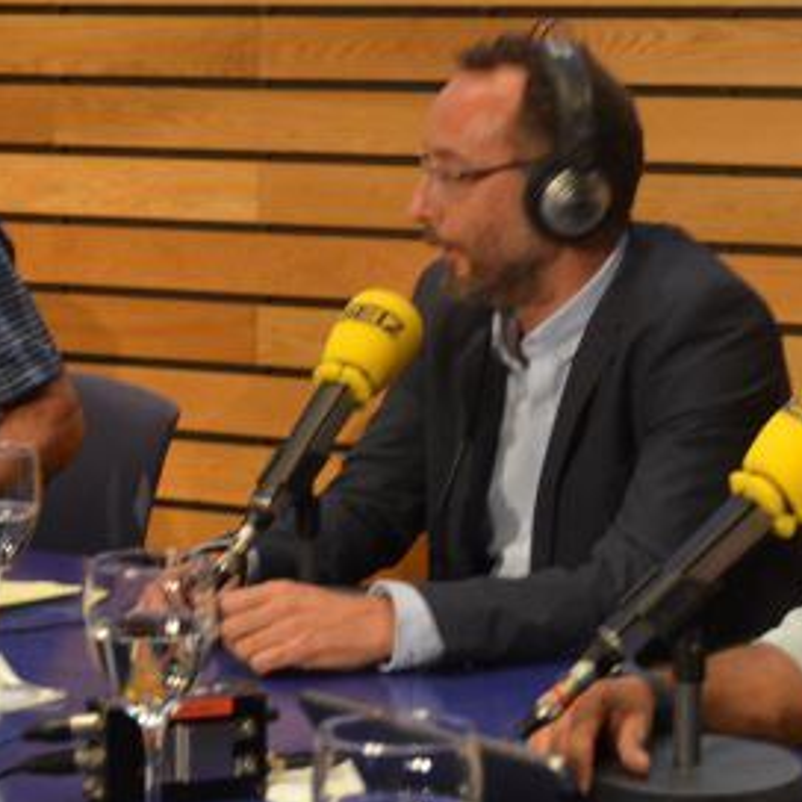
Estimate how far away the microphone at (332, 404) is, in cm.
249.2
